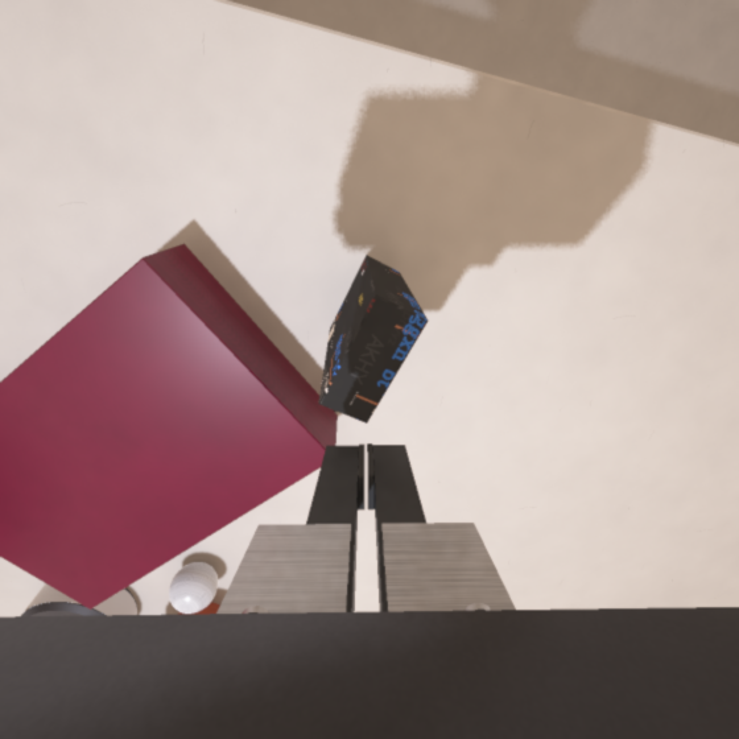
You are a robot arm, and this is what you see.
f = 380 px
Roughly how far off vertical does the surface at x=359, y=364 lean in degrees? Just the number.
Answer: 90
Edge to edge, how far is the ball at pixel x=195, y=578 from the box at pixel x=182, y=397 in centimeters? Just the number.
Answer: 4
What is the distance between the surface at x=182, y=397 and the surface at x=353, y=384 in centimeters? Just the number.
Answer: 11
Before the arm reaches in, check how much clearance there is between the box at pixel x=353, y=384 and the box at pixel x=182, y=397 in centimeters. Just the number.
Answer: 4
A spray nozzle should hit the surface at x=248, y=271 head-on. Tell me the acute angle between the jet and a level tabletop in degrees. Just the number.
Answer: 90
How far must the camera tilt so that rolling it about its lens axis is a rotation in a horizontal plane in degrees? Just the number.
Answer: 25
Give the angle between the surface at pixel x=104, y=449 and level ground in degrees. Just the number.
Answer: 0
